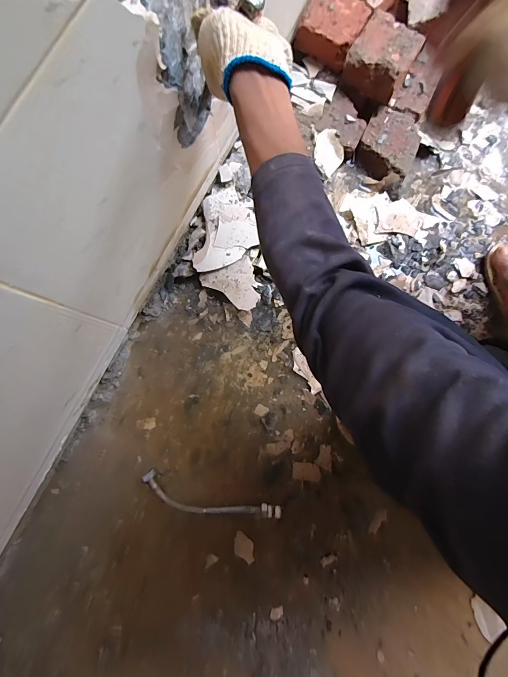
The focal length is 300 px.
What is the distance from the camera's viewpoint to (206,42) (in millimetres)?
290

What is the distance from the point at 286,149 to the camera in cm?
26.4

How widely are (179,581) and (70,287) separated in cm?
50.2

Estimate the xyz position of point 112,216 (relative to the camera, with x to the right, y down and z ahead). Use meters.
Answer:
(-0.156, -0.135, 0.335)

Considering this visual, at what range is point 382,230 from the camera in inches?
22.86

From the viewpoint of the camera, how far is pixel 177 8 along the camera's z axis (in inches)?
11.70

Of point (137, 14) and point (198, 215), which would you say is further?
point (198, 215)

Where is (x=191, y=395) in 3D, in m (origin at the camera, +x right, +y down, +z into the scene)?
(-0.114, 0.104, 0.554)

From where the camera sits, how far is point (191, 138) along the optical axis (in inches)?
16.57

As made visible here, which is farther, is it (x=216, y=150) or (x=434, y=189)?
(x=434, y=189)

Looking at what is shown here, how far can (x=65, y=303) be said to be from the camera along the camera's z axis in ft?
1.066

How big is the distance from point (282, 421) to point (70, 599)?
17.70 inches

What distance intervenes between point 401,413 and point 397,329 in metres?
0.055

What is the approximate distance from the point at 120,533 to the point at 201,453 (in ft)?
0.614

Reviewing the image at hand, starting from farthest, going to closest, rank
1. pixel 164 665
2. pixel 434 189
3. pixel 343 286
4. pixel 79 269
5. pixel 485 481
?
pixel 434 189
pixel 164 665
pixel 79 269
pixel 343 286
pixel 485 481

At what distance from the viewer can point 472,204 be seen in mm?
601

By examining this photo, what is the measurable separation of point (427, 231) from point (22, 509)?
0.838m

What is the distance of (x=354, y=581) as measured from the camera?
51.3cm

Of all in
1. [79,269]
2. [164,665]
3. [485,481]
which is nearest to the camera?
[485,481]

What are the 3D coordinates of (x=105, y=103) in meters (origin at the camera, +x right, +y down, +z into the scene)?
(-0.125, -0.198, 0.254)

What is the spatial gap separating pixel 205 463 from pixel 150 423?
121 mm

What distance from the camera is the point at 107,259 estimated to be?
36.3cm

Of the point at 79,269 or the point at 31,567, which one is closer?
the point at 79,269
